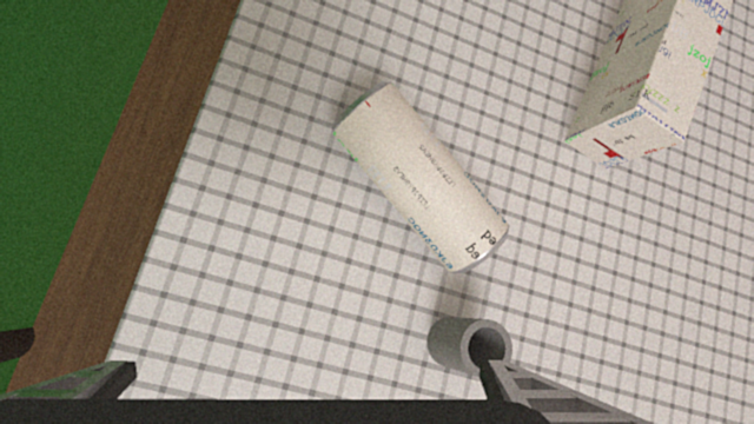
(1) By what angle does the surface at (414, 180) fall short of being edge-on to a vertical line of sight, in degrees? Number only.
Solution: 56
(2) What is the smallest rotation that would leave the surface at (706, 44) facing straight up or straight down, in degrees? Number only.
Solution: 0
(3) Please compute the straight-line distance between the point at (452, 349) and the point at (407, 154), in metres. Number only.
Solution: 0.126
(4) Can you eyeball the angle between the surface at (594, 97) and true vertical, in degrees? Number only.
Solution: 0
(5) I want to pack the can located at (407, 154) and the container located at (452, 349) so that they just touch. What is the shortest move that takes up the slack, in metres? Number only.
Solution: 0.030
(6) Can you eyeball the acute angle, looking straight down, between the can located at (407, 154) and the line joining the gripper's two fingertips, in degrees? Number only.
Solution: 48
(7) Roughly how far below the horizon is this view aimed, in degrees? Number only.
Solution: 71
